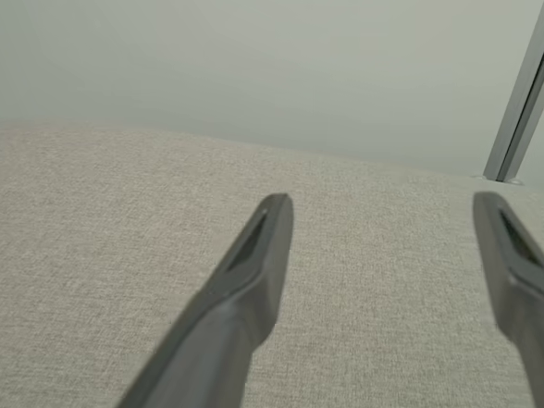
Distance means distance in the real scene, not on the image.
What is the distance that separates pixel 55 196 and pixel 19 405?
0.562 feet

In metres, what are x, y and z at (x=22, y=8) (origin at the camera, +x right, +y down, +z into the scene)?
(-0.347, -0.279, 0.721)

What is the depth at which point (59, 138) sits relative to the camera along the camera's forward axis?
46.3 cm

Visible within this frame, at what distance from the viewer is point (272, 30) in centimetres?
67.6

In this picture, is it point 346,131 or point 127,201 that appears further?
point 346,131

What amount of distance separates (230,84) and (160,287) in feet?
1.650

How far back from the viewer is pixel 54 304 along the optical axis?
0.897ft

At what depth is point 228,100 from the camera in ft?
2.442

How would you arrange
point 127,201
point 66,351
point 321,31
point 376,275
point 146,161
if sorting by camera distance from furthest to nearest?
point 321,31 → point 146,161 → point 127,201 → point 376,275 → point 66,351

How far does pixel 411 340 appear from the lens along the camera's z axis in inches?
9.83

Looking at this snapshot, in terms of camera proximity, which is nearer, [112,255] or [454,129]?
[112,255]

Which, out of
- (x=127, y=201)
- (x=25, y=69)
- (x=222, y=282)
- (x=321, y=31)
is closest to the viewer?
(x=222, y=282)

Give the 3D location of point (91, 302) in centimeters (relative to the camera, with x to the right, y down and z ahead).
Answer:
(-9.3, 5.1, 27.4)

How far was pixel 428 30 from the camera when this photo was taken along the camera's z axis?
63.2 centimetres

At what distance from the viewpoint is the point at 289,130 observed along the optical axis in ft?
2.480

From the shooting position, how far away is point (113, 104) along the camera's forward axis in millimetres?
777

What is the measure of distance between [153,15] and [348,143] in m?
0.344

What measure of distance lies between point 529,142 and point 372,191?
0.474 m

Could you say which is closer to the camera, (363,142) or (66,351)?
(66,351)

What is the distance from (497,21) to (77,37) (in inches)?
24.45

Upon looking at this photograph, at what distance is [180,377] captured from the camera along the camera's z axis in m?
0.070

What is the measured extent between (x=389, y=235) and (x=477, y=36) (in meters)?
0.457

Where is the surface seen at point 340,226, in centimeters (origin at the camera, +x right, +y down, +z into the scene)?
(5.1, 1.7, 34.3)
